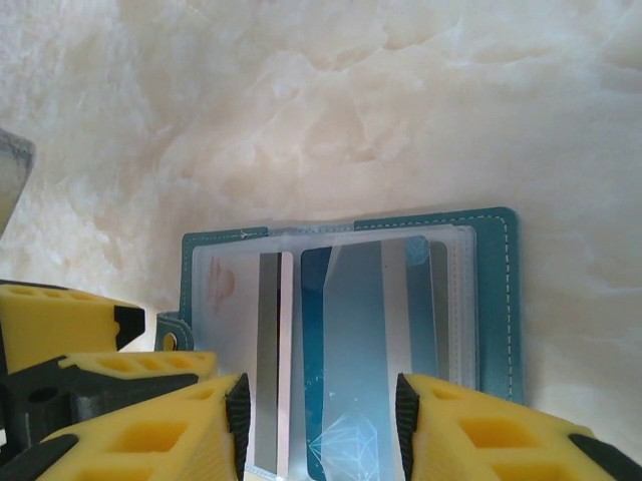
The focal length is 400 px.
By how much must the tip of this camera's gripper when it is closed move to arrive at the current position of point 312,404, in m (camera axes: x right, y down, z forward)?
(-0.004, 0.024, 0.054)

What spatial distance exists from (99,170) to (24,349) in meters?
0.154

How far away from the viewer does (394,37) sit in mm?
153

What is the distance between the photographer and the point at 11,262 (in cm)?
34.9

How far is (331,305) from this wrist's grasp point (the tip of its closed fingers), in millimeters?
55

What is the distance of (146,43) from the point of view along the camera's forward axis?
25.3cm

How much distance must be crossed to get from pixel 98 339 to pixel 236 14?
0.177 m

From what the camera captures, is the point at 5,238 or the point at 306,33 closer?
the point at 306,33

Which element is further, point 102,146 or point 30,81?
point 30,81

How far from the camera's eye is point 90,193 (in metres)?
0.278

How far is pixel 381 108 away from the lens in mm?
154

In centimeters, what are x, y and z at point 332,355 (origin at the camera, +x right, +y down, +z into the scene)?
(0.4, 4.0, 14.4)

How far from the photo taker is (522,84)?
0.412 feet

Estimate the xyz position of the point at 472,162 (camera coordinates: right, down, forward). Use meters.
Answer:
(0.051, -0.028, 0.133)

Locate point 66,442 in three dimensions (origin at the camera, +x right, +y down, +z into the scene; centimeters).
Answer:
(-4.1, 3.2, 6.2)

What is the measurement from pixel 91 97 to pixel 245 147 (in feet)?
0.574

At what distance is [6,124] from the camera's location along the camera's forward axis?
1.261ft

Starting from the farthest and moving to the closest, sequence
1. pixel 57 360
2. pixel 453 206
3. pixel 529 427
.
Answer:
pixel 453 206 > pixel 57 360 > pixel 529 427

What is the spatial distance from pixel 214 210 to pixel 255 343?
75mm

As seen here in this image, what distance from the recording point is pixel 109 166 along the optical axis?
0.872 feet

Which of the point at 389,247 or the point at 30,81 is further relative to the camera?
the point at 30,81

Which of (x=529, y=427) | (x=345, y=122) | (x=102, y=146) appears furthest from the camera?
(x=102, y=146)

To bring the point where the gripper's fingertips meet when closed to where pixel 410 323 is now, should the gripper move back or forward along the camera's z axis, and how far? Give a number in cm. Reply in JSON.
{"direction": "forward", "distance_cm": 3.7}

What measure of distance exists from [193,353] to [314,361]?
0.155 feet

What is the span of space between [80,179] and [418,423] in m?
0.299

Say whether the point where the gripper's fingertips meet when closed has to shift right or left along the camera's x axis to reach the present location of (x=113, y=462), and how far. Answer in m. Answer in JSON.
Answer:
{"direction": "left", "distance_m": 0.031}

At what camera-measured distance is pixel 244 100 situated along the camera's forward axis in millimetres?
197
